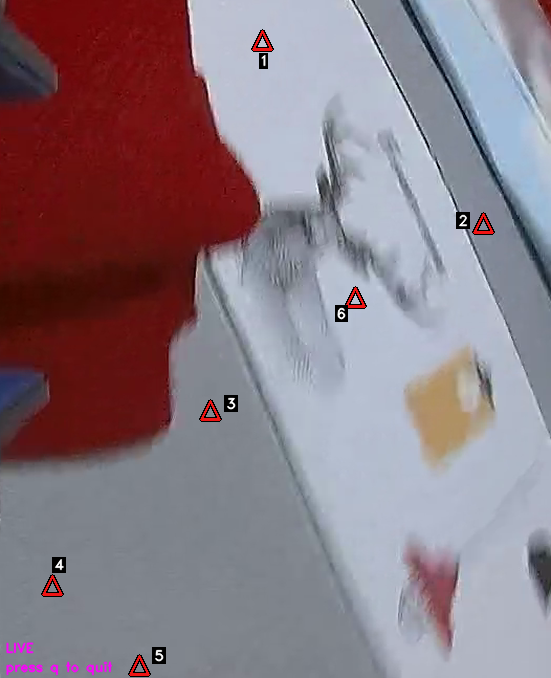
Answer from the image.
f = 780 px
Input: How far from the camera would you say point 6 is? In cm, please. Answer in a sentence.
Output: As far as I can tell, point 6 is 50.5cm from the camera.
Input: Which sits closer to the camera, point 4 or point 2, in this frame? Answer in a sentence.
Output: Of point 4 and point 2, nearest the camera position is point 4.
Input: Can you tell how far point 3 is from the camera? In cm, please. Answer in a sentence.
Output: Point 3 lies at roughly 38.4cm from the camera.
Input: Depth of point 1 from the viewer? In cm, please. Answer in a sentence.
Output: In camera coordinates, point 1 has a depth of 53.3cm.
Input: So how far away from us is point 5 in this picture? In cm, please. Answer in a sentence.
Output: From the viewpoint of this photo, point 5 is 30.9cm away.
